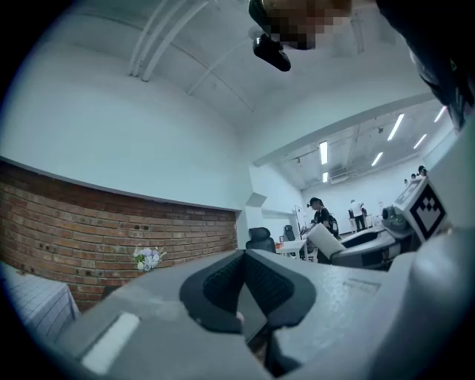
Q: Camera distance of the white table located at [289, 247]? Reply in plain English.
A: From the viewpoint of this photo, the white table located at [289, 247] is 166.2 cm away.
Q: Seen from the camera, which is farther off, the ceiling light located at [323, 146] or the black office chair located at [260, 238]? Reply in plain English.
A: In this photo, of the ceiling light located at [323, 146] and the black office chair located at [260, 238], the more distant one is the ceiling light.
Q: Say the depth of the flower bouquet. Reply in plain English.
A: The flower bouquet sits 49.8 cm from the camera.
